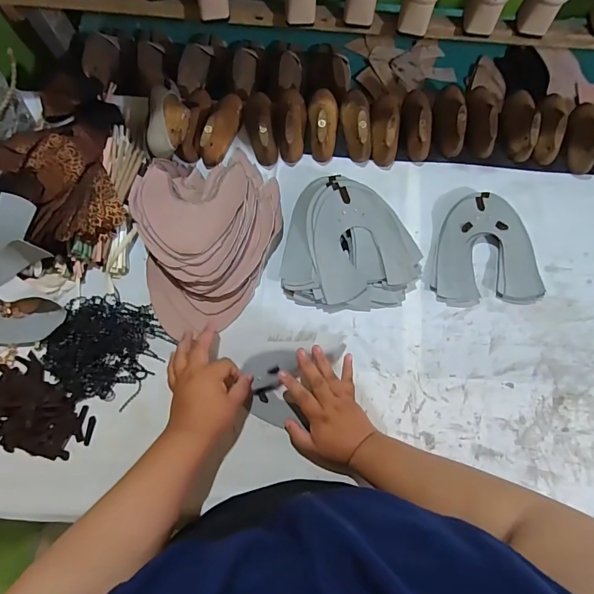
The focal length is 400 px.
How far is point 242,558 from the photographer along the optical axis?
0.872 ft

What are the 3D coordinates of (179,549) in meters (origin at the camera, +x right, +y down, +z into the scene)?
(-0.086, 0.185, 0.293)

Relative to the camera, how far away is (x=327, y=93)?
688 millimetres

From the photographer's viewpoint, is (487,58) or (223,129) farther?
(487,58)

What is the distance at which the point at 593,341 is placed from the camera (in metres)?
0.612

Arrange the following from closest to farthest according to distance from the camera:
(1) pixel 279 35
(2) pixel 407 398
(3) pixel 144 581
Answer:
(3) pixel 144 581, (2) pixel 407 398, (1) pixel 279 35

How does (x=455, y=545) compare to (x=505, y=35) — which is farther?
(x=505, y=35)

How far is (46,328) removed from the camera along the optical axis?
0.608 meters

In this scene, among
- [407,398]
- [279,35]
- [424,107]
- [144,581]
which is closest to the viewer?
[144,581]

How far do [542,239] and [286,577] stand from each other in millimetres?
619

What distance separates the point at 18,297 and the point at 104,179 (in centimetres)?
22.2

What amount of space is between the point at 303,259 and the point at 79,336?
35.2cm

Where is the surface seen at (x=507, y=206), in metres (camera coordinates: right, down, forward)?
(0.337, -0.145, 0.641)

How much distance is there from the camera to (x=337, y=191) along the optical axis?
60.4 cm

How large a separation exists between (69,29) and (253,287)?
69.8 cm

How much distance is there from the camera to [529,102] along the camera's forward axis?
675 millimetres

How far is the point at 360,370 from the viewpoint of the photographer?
1.975 feet

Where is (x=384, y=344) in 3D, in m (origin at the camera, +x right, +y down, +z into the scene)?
(0.135, 0.073, 0.614)

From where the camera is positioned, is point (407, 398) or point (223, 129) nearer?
point (407, 398)

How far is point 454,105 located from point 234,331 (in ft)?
1.680

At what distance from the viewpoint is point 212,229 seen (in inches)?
23.78

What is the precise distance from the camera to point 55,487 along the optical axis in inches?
22.03

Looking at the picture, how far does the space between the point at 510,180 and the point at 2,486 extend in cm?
90.0
